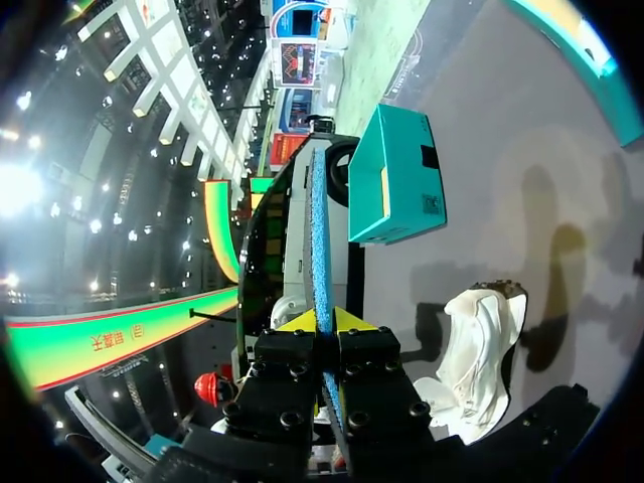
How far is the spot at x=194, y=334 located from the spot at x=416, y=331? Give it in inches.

~298.0 inches

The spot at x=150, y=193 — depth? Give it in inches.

178.5 inches.

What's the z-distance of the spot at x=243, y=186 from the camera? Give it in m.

I'd say 7.372 metres.

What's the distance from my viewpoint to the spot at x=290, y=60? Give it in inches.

Close to 206.9 inches.

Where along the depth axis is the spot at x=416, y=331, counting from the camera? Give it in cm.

I'd say 48.5 centimetres.

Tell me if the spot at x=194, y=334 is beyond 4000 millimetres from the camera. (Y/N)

Y

